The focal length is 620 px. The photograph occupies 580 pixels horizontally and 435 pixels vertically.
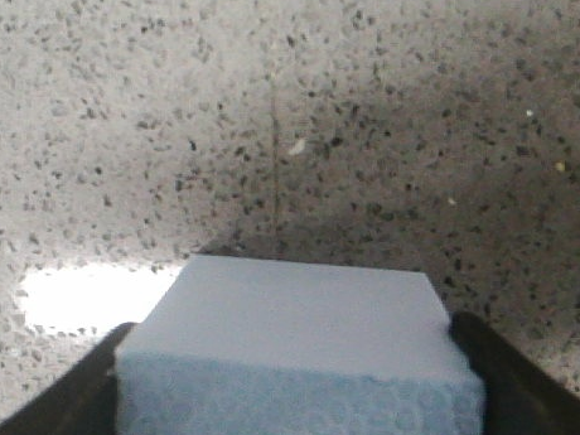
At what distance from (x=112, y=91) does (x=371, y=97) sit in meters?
0.06

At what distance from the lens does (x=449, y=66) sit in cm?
14.8

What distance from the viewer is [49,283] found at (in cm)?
16.5

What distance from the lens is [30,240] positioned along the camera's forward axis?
0.535 ft

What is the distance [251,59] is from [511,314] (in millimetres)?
91

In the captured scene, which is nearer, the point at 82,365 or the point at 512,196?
the point at 82,365

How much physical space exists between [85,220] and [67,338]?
33 mm

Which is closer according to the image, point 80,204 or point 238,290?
point 238,290

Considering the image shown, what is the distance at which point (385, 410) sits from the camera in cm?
9.7

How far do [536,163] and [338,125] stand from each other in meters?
0.05

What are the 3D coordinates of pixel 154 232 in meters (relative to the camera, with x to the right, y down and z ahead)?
(-0.035, 0.004, 0.160)

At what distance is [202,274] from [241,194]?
0.02 m

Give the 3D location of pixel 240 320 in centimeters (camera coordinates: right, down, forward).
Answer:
(-0.9, 1.9, 11.5)

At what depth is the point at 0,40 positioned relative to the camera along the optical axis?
0.15 metres

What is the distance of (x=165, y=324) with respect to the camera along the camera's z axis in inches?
4.35

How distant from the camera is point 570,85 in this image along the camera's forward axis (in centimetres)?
14.6

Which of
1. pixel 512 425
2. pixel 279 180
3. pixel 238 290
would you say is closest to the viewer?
pixel 512 425

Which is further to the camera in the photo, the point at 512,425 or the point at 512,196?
the point at 512,196

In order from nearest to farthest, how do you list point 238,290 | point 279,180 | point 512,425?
1. point 512,425
2. point 238,290
3. point 279,180

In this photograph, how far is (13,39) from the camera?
15.4 cm

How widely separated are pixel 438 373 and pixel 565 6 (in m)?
0.10

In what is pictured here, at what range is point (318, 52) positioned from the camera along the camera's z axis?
149 millimetres

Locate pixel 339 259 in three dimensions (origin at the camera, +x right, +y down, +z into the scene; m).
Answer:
(0.013, 0.011, 0.158)
